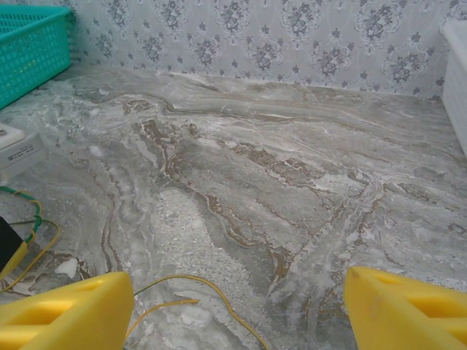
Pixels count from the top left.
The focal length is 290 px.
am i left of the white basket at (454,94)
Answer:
Yep
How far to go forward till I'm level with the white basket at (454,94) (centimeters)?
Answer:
30.4 cm
